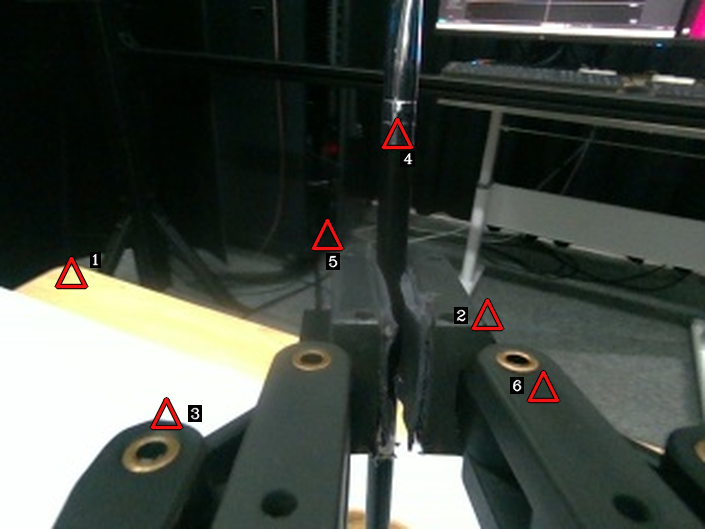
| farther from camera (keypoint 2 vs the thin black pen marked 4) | keypoint 2 |
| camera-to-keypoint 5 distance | 73 inches |
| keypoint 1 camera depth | 25 inches |
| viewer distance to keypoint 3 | 16 inches |
